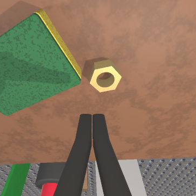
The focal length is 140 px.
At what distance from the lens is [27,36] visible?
11.4 cm

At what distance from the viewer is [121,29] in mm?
141

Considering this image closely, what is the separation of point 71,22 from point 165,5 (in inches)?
3.47

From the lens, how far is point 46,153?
292 millimetres

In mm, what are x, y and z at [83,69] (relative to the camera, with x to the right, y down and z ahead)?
(-18, -34, 168)

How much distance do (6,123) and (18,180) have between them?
1835mm

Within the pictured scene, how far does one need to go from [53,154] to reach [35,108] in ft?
0.474

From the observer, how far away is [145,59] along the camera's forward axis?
0.542ft

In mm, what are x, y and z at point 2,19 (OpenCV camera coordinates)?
(-90, -74, 127)

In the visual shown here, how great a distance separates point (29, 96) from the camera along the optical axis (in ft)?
0.511

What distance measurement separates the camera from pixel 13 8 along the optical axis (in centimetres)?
12.2

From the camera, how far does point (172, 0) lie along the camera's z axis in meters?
0.129

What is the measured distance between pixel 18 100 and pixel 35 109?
5.0cm

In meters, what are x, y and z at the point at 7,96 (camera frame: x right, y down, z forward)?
(-0.105, -0.001, 0.154)

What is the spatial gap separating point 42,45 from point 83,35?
0.044 m

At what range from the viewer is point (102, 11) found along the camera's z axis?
0.426 ft

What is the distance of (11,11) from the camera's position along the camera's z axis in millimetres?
123
